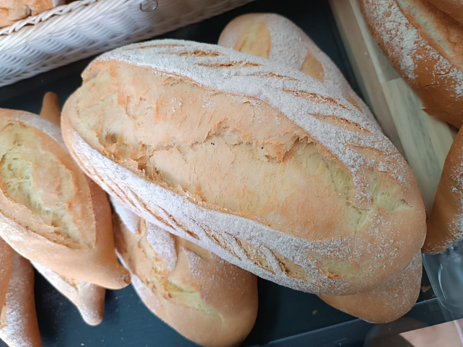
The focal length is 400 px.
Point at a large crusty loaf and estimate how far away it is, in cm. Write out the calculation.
Pixel: (247, 164)
Endpoints: (81, 87), (420, 245)
Size in the image = sqrt((420 - 81)**2 + (245 - 87)**2) = 374 px
Real size ~ 31.0 cm
Depth = focal length * real size / size in the image = 400 * 31.0 / 374 = 33.2 cm
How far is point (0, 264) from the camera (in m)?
0.43
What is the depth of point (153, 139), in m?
0.35
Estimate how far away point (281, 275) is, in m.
0.34
